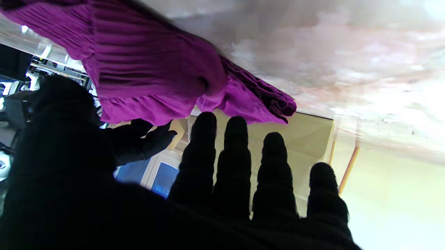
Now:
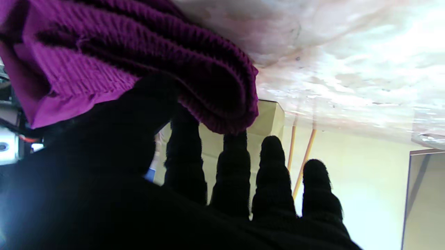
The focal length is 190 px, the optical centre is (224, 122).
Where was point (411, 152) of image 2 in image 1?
out of view
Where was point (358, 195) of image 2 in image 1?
[410, 226]
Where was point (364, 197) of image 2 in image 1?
[418, 229]
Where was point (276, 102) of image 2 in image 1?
[332, 120]
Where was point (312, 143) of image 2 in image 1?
[355, 160]
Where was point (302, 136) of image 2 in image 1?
[344, 151]
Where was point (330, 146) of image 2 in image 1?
[377, 165]
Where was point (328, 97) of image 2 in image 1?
[417, 120]
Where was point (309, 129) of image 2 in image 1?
[352, 146]
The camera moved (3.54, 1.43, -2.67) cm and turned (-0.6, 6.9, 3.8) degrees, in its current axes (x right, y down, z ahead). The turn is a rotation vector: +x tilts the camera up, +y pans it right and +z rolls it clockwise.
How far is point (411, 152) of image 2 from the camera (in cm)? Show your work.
In image 1: out of view, so can't triangulate
Depth by eye ~ 51.4 cm
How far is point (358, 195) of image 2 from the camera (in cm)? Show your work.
In image 1: (410, 226)
Lens distortion: too large to triangulate
Depth by eye ~ 56.9 cm
